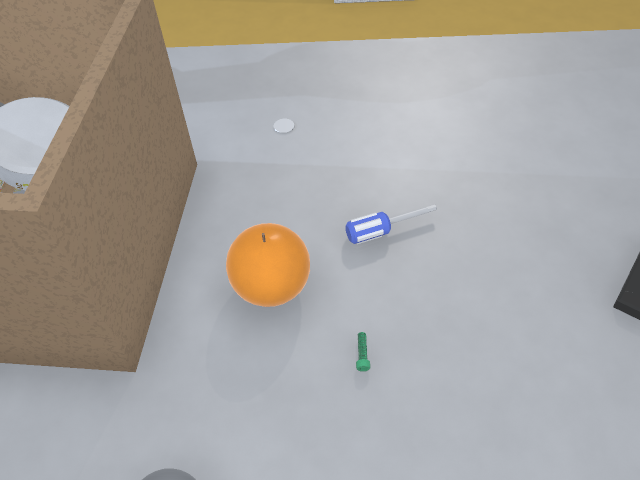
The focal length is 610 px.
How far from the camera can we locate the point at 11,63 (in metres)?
0.590

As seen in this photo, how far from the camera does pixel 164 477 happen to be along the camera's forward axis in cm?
43.3

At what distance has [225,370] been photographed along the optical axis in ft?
1.767

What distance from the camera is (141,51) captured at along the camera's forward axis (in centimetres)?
51.6

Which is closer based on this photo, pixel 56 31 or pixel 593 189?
pixel 56 31

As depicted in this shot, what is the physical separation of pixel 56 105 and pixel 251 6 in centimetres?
165.1

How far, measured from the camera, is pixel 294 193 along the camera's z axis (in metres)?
0.666

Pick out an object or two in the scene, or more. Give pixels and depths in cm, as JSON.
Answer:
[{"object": "bolt", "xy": [362, 353], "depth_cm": 53.4}, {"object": "coin", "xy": [284, 126], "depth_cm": 73.1}]

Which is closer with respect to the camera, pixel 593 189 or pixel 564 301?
pixel 564 301

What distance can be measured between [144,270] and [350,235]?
201 millimetres

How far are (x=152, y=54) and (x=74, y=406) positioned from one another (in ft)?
1.037

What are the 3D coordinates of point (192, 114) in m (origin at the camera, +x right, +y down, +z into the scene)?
(-0.158, -0.156, 0.753)

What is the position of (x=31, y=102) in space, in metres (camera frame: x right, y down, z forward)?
(-0.259, -0.123, 0.543)

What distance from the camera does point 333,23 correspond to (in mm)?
1979

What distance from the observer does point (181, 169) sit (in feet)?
2.104

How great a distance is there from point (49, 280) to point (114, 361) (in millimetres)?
125

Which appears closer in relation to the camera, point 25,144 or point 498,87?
point 25,144

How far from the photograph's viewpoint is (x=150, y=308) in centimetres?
56.9
